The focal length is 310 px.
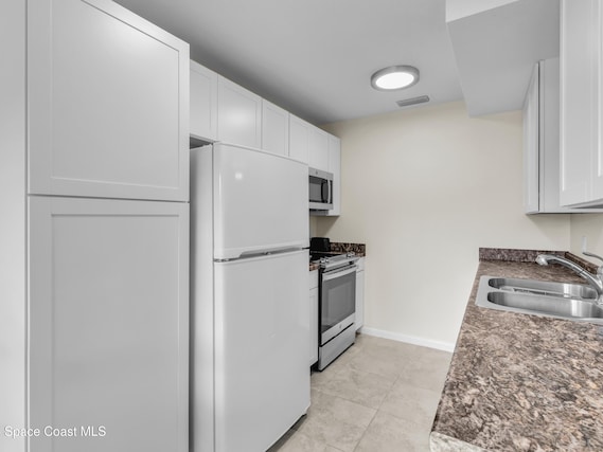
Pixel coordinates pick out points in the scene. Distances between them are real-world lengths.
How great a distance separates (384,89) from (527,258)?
1.93 m

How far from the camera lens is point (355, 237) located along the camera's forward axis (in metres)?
3.56

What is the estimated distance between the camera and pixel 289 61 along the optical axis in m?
2.24

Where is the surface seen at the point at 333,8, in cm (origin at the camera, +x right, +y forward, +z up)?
(17, 167, 117)

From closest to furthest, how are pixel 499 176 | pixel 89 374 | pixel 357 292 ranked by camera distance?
1. pixel 89 374
2. pixel 499 176
3. pixel 357 292

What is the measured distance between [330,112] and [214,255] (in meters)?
2.38

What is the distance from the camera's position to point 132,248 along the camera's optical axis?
3.98 feet

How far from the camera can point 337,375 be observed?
2.59 meters

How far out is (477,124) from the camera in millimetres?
2893

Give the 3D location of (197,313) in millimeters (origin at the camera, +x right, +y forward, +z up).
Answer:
(-511, 1527, -433)

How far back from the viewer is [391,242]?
3.34 m

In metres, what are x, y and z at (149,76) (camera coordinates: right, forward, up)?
(-0.62, 1.28, 0.61)

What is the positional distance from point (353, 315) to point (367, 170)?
158 cm

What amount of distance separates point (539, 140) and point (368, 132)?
181 centimetres

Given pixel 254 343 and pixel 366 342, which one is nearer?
pixel 254 343

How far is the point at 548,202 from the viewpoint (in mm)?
1823

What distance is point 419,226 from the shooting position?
319cm

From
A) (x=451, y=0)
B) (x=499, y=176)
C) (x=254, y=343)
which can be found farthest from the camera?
(x=499, y=176)

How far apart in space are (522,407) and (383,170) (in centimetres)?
294

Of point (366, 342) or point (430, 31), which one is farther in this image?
point (366, 342)

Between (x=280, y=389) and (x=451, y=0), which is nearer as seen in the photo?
(x=451, y=0)

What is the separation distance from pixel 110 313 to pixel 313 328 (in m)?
1.73

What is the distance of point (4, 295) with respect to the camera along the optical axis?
105 centimetres
